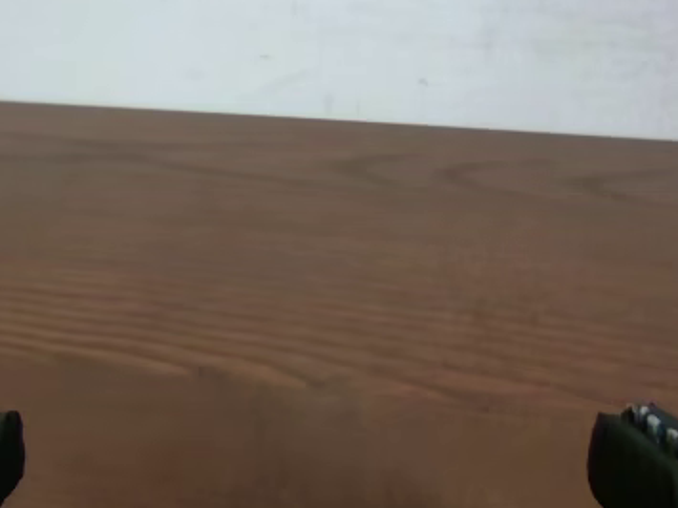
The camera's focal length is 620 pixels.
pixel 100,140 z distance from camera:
56.2 centimetres
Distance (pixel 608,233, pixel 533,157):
12.6 centimetres
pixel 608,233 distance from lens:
45.9 centimetres
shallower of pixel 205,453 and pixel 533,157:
Pixel 205,453
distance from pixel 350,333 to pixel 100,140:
33.9 centimetres
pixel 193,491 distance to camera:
27.3 centimetres
